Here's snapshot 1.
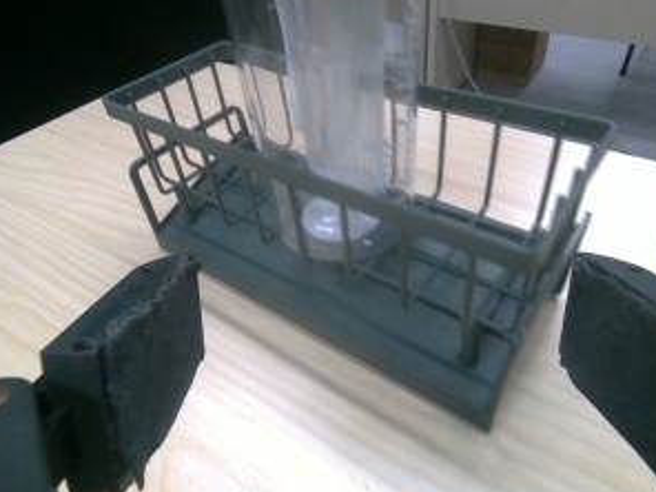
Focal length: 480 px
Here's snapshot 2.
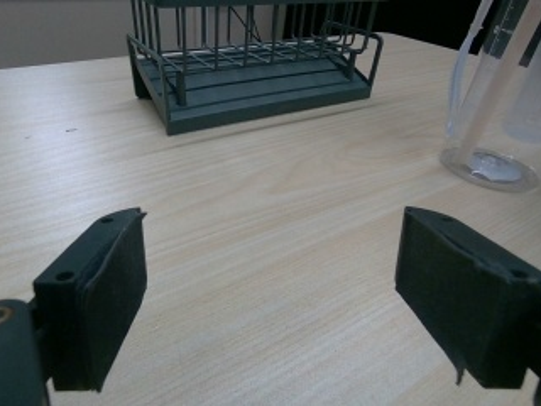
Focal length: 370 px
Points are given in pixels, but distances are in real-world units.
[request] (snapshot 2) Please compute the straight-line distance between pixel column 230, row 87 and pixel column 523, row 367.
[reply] 31 cm
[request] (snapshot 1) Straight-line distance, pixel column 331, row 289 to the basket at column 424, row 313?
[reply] 5 cm
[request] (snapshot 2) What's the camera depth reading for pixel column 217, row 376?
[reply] 14 cm
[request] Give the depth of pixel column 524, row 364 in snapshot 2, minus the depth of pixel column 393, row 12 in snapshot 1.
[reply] -9 cm
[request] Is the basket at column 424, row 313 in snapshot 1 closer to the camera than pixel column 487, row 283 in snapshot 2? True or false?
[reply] false
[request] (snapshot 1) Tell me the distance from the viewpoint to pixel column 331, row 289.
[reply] 25 cm
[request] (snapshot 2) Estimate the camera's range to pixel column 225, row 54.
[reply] 37 cm
